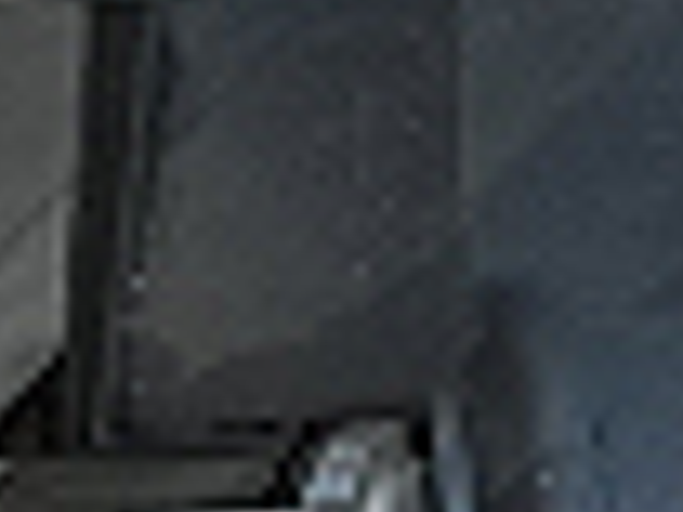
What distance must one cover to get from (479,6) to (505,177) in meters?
0.08

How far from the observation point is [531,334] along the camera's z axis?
1.424ft

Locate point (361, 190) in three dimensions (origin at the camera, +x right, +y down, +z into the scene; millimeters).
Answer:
(10, -29, 521)

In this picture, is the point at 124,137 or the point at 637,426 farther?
the point at 124,137

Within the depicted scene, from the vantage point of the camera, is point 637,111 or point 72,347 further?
point 72,347

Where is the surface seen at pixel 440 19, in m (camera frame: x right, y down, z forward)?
(0.047, -0.110, 0.540)

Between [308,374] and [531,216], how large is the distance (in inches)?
4.78

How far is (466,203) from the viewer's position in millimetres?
466

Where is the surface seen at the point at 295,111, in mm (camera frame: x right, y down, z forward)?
(-20, -69, 557)

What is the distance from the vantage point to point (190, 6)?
61.4 centimetres

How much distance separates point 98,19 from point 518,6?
0.22 m

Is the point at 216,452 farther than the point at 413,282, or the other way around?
the point at 413,282

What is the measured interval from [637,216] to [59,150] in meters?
0.28

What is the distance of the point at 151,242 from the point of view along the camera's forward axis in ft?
1.85

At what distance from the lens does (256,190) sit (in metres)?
0.55

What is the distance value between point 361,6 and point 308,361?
0.588ft

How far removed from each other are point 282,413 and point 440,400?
11.3 cm

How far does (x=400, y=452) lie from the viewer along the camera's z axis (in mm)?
386

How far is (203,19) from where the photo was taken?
0.61 metres

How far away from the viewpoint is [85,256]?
1.802 feet

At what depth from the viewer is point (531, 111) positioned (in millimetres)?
466
